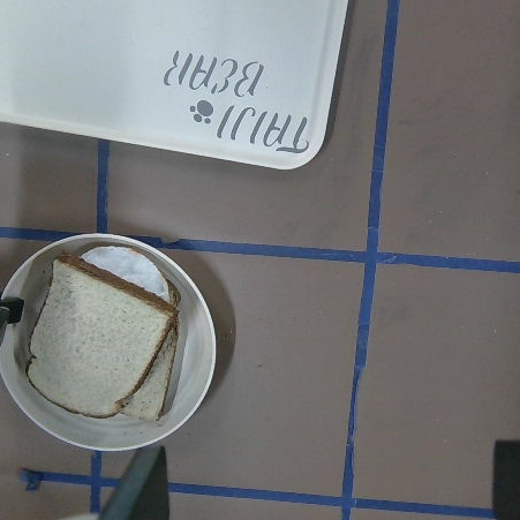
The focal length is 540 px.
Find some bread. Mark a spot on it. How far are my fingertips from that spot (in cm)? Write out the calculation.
Where the fingertips would meet: pixel (326, 454), depth ≈ 16.0 cm
Bread: pixel (102, 330), depth ≈ 45.8 cm
Ahead = object depth - fingertip depth = 45.8 - 16.0 = 29.8 cm
Right of the fingertips ≈ -17.0 cm
Down from the fingertips ≈ 0.1 cm
Total distance = sqrt(ahead^2 + right^2 + down^2) = sqrt(29.8^2 + (-17.0)^2 + 0.1^2) = 34.3 cm
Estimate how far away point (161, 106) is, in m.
0.469
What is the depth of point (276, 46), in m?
0.458
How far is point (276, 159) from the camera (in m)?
0.471
